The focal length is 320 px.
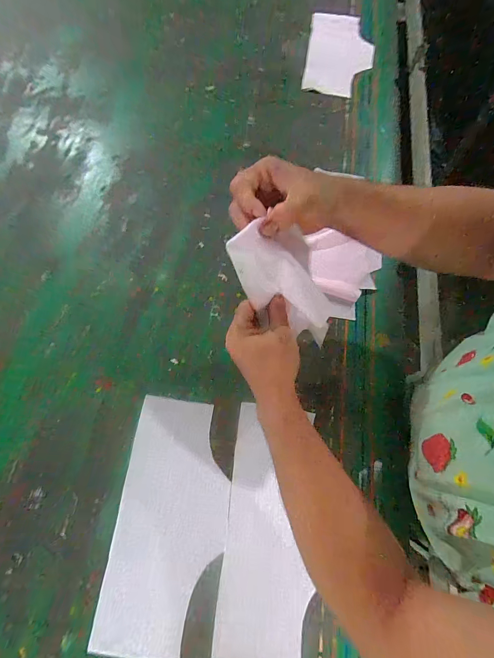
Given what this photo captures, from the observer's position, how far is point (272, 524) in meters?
0.451

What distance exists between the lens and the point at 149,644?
407mm

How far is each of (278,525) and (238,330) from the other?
28.4 cm

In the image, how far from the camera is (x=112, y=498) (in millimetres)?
538

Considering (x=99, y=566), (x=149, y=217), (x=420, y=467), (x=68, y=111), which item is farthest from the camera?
(x=68, y=111)

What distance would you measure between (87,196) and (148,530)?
60.1cm

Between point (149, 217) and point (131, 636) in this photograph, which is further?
point (149, 217)

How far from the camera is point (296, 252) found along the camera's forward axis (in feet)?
1.254

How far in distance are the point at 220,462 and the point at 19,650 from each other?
1.077 feet

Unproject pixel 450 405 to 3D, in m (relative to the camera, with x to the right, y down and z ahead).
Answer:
(0.221, 0.083, 0.345)

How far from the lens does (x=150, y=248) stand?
23.58 inches

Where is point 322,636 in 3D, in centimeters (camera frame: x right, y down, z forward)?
(9.5, 39.1, 40.6)

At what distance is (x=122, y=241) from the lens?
23.73 inches

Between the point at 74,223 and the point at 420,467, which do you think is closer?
the point at 420,467

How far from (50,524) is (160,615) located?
0.216 m

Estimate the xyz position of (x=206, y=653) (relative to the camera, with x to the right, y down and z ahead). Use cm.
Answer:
(-5.1, 40.5, 40.2)

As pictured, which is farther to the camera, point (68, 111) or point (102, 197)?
point (68, 111)

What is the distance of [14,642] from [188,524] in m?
0.249

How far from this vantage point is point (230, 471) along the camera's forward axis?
0.474 metres

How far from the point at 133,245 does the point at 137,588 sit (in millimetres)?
530

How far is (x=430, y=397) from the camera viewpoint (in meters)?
0.386

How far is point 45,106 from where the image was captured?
0.716 metres

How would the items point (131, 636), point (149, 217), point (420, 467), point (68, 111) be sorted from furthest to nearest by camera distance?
1. point (68, 111)
2. point (149, 217)
3. point (131, 636)
4. point (420, 467)
